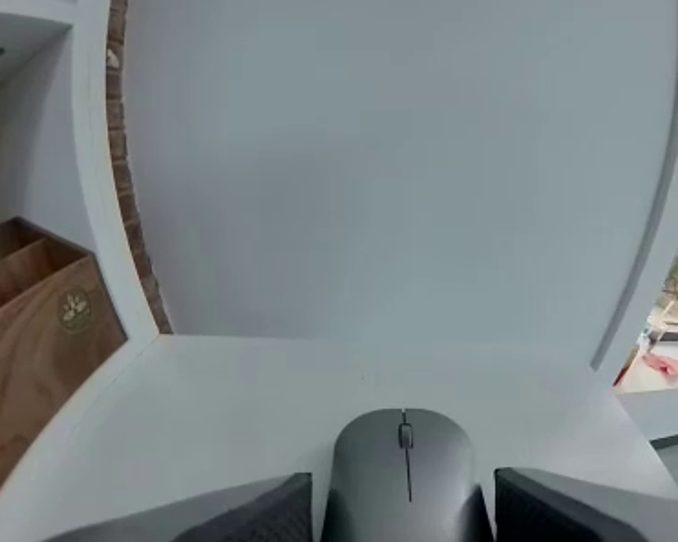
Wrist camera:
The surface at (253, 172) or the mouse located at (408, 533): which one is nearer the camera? The mouse located at (408, 533) is closest.
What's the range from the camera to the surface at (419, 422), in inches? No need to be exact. The surface at (419, 422) sits about 4 in away.
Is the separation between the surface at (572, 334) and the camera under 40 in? yes
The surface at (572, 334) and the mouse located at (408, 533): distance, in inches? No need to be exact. Around 26 in.
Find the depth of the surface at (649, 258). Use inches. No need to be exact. It's about 14 in away.
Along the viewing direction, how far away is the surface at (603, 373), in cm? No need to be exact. The surface at (603, 373) sits about 47 cm away.
